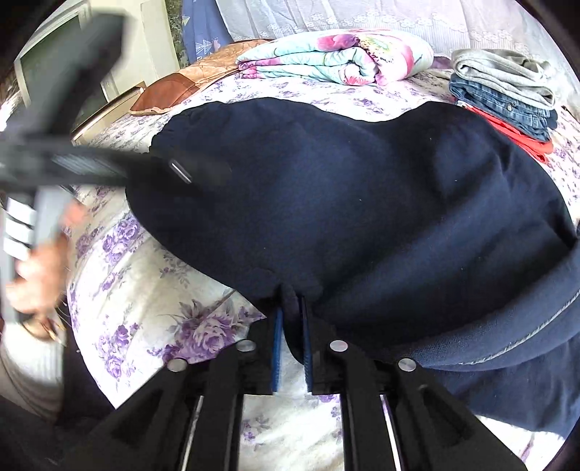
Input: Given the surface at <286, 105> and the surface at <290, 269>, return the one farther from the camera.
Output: surface at <286, 105>
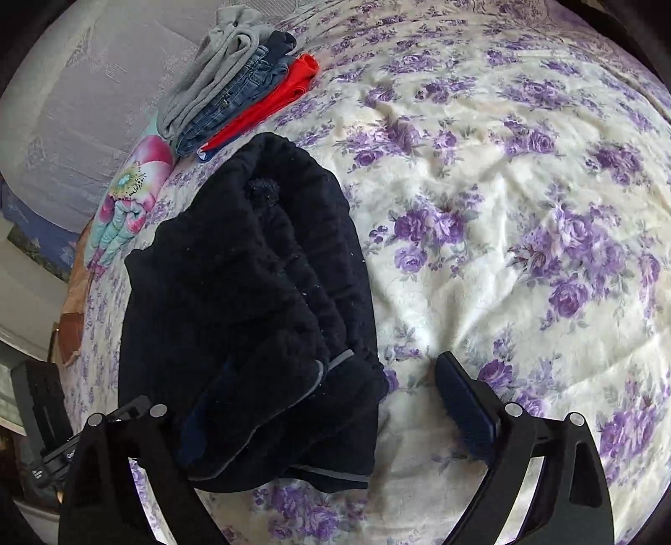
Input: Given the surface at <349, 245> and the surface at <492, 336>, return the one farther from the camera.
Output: surface at <349, 245>
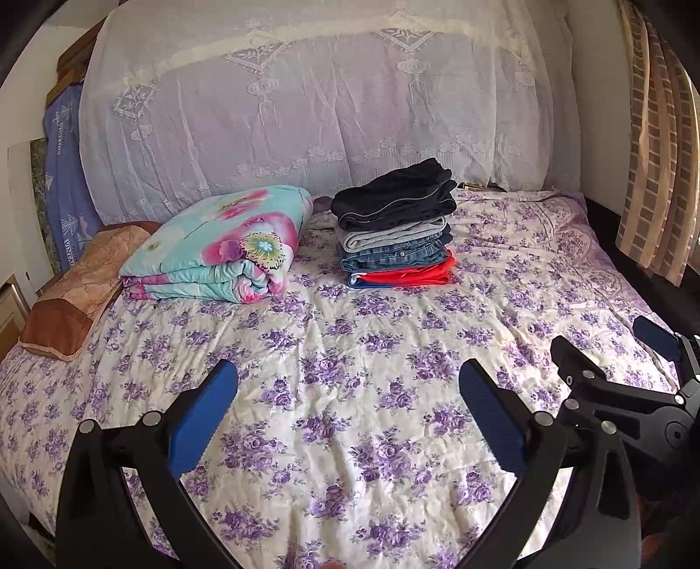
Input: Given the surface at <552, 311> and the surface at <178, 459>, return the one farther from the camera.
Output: surface at <552, 311>
